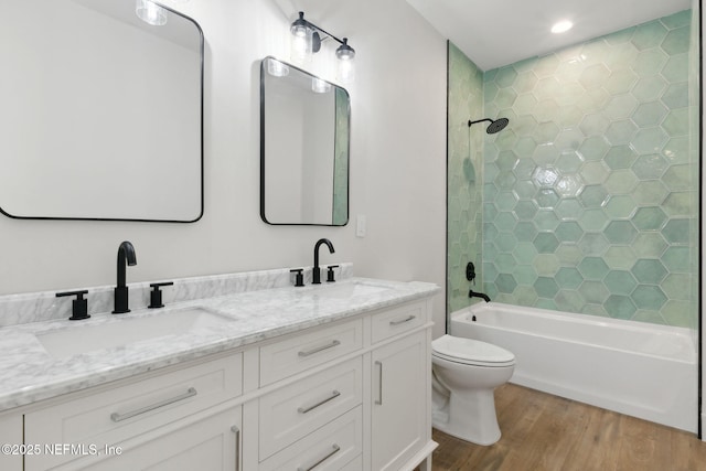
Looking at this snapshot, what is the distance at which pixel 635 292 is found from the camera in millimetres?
2625

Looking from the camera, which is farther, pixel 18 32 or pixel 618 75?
pixel 618 75

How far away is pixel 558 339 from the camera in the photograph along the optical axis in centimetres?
252

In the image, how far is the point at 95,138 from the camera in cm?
115

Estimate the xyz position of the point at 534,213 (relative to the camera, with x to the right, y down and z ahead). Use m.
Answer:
(1.55, -0.19, 3.08)

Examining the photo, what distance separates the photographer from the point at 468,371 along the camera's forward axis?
1.96 metres

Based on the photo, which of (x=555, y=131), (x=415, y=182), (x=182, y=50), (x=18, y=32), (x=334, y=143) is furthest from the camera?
(x=555, y=131)

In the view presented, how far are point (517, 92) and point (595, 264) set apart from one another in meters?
1.60

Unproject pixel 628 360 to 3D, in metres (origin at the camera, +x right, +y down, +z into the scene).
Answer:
(1.73, 0.79, 2.27)

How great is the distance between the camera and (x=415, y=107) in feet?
8.16

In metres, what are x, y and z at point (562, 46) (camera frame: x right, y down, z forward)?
(1.72, -1.55, 2.95)

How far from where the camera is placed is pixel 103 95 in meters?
1.16

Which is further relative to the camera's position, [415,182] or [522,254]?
[522,254]

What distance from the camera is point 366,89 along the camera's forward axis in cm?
211

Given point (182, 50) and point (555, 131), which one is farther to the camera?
point (555, 131)

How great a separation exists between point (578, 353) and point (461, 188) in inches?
58.4

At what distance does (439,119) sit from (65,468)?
2748 millimetres

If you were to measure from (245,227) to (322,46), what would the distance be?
106cm

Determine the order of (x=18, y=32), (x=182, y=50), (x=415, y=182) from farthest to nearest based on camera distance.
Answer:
(x=415, y=182) > (x=182, y=50) > (x=18, y=32)

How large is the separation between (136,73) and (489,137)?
9.67ft

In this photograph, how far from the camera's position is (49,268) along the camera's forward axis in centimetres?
106

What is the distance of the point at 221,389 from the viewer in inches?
33.5

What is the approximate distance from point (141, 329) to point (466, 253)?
260cm
